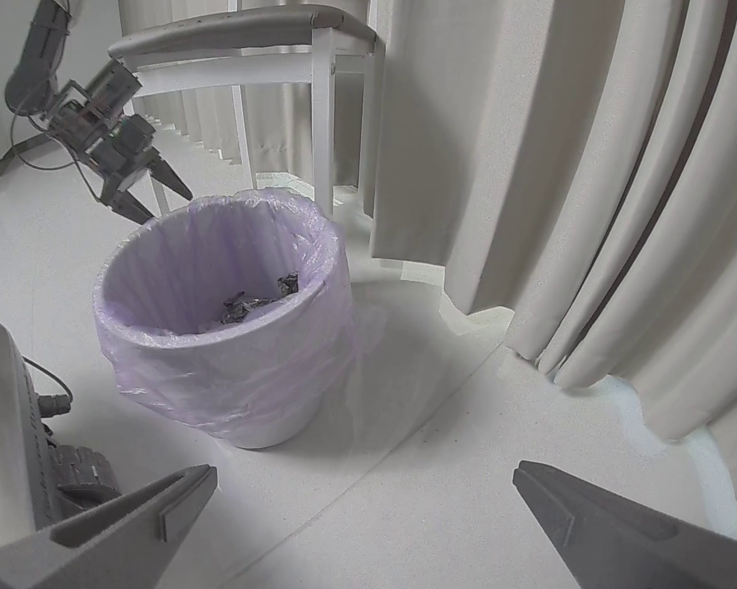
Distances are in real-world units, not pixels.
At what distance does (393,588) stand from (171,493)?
338mm

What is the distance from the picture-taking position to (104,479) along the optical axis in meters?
0.240

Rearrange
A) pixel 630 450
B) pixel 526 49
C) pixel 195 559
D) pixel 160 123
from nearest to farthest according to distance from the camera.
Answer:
pixel 195 559 < pixel 526 49 < pixel 630 450 < pixel 160 123

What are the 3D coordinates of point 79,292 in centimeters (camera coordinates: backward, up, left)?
(-56.2, 1.1, 63.6)

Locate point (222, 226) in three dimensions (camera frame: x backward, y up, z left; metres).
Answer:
(-0.367, 0.083, 0.175)

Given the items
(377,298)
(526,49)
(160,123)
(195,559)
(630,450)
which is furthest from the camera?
(160,123)

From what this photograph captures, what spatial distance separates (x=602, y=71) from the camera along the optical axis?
0.973ft

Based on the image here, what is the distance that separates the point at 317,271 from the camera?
0.262 meters

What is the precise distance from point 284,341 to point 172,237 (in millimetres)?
217

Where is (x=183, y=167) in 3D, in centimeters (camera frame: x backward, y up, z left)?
(-109.4, 49.3, 70.6)

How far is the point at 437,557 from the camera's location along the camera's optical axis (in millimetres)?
286

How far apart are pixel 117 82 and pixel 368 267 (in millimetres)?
520

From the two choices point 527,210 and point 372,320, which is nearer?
point 527,210

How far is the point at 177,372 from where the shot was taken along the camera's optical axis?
208 mm

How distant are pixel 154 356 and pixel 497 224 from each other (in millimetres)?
420

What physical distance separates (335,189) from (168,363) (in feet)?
2.601

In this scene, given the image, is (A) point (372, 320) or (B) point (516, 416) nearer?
(B) point (516, 416)

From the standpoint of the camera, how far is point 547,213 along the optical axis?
0.433 metres

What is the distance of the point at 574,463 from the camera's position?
366 millimetres

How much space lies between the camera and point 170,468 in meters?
0.334

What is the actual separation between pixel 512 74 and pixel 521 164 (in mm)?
115

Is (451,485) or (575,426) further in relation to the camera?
(575,426)

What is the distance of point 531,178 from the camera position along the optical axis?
387mm
